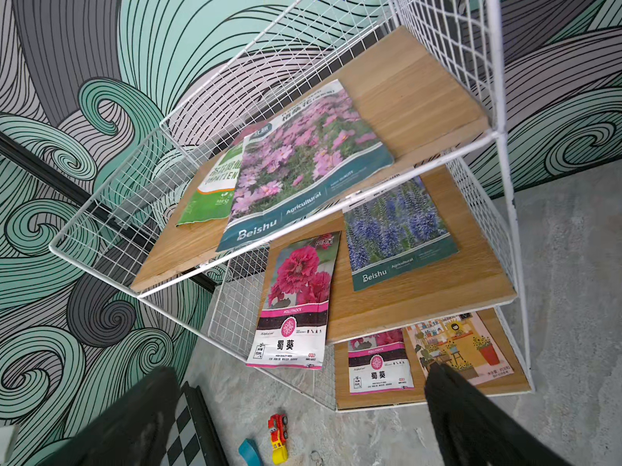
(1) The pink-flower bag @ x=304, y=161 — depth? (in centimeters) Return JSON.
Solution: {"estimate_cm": 18.0}
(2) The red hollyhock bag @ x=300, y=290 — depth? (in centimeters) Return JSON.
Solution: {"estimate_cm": 33.6}
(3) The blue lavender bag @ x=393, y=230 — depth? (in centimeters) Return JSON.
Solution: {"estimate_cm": 31.2}
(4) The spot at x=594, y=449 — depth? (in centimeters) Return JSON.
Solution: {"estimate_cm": 32.0}
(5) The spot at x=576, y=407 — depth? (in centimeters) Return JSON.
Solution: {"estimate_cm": 34.5}
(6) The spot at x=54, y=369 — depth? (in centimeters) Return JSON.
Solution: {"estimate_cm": 55.7}
